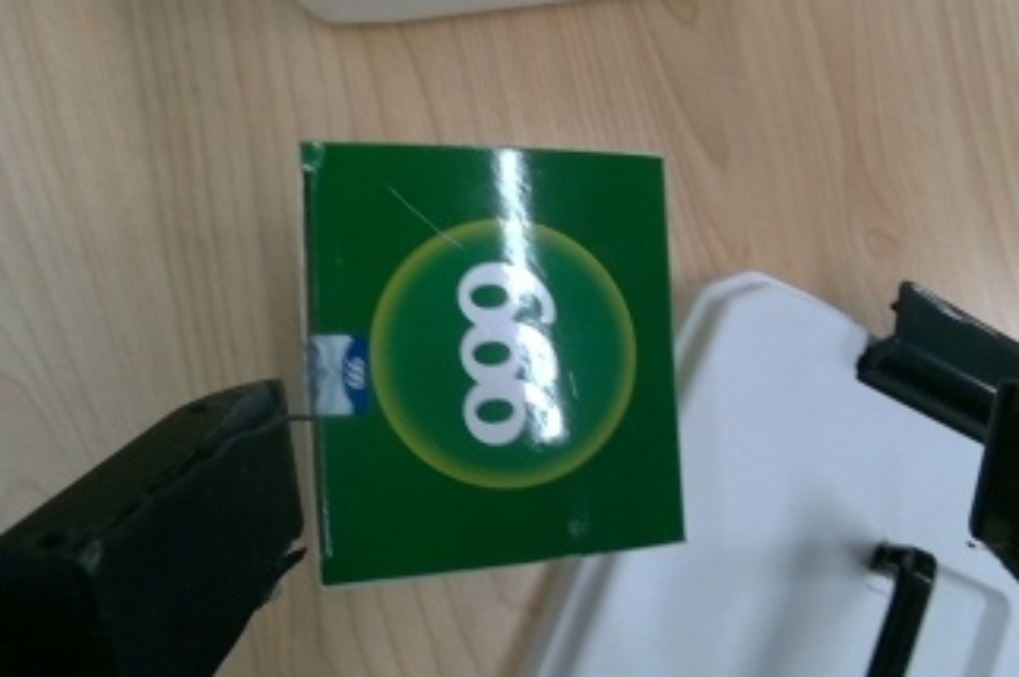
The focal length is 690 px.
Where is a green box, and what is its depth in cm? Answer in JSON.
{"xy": [492, 390], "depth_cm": 13.8}
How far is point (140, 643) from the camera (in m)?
0.060
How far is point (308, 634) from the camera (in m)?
0.197
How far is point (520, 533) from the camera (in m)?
0.139
